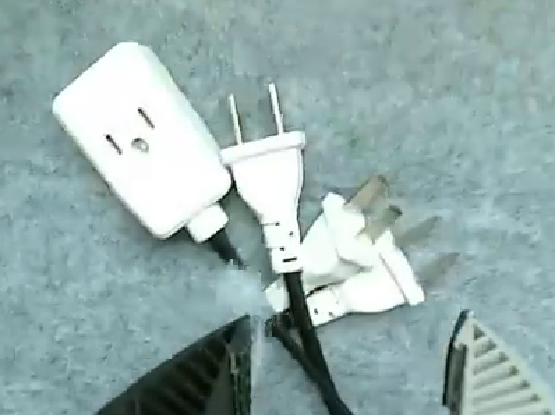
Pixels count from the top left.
the white plug @ column 126, row 114 grasp width ... 3 cm
physical length of the white plug @ column 126, row 114 ... 6 cm
depth reading for the white plug @ column 126, row 114 ... 17 cm
